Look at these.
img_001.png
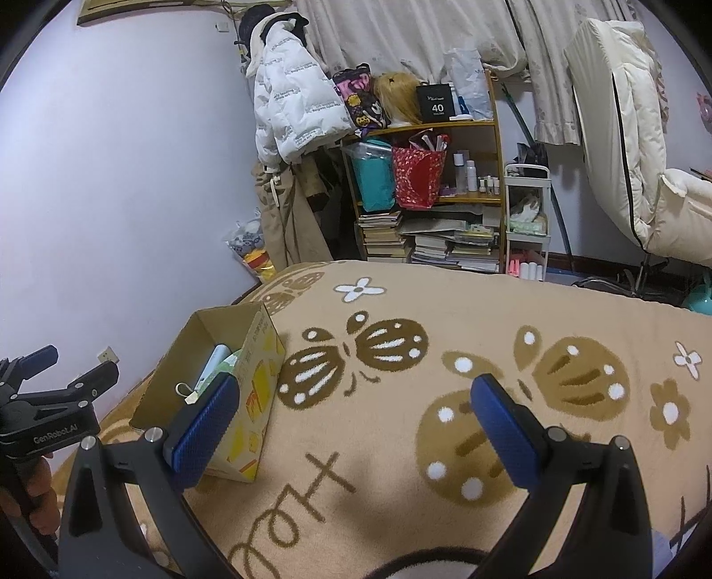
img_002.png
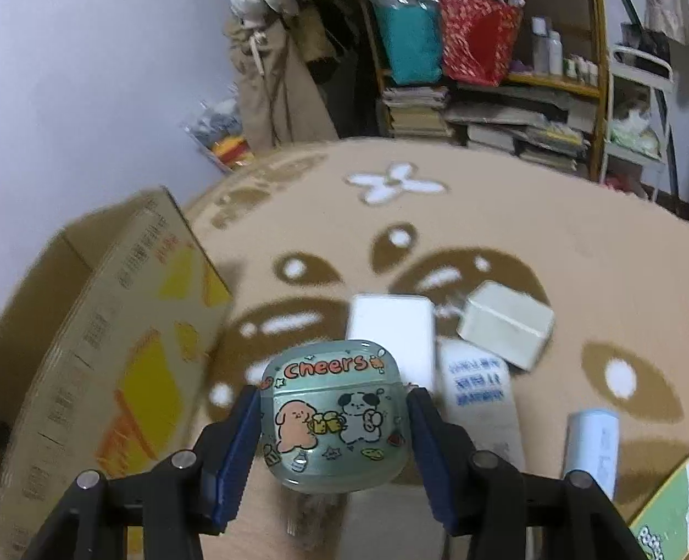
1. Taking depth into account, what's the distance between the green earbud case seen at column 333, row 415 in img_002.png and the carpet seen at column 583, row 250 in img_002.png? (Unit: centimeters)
25.5cm
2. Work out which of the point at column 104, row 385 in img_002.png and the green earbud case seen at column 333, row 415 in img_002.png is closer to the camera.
the green earbud case seen at column 333, row 415 in img_002.png
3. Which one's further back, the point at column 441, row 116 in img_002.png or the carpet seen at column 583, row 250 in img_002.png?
the point at column 441, row 116 in img_002.png
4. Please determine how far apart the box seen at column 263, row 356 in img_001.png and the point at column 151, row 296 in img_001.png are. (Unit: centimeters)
104.0cm
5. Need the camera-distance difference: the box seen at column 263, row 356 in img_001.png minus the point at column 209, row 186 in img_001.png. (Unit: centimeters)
-80.8cm
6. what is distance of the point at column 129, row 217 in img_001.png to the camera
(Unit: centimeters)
86.3cm
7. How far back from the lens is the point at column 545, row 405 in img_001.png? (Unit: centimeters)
26.6cm
